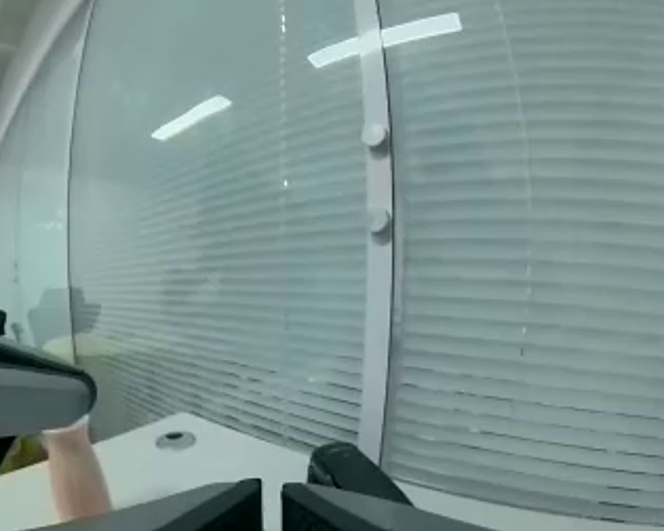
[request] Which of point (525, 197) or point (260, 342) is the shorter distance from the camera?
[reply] Point (525, 197)
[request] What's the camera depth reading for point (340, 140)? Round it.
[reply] Approx. 0.45 m
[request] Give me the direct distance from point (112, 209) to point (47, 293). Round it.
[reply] Approx. 0.67 m
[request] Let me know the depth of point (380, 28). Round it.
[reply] Approx. 0.42 m
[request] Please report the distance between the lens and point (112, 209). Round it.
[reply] Approx. 0.72 m
